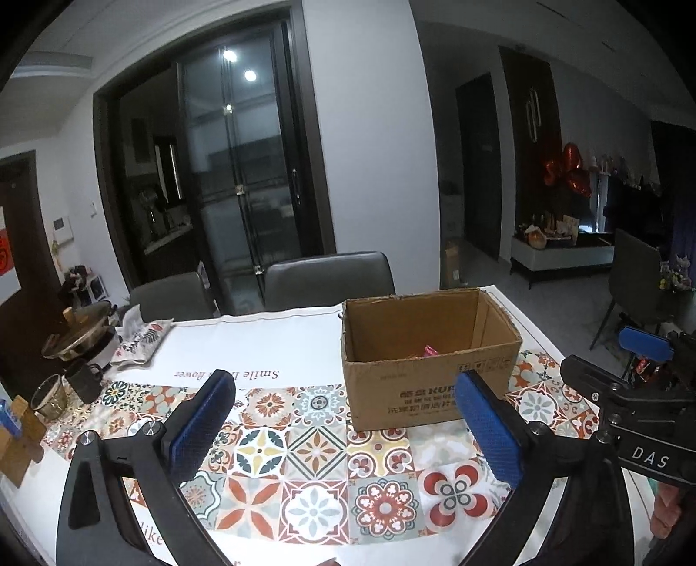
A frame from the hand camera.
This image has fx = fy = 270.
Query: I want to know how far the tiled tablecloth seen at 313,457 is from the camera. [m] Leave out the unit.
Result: 0.337
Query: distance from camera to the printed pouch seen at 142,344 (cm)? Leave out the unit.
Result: 56.3
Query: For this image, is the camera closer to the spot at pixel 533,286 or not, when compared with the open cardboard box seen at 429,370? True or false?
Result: false
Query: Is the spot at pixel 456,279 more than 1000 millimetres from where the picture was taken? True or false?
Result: true
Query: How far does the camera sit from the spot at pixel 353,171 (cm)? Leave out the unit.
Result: 126.0
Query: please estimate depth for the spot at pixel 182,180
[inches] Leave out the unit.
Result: 51.6
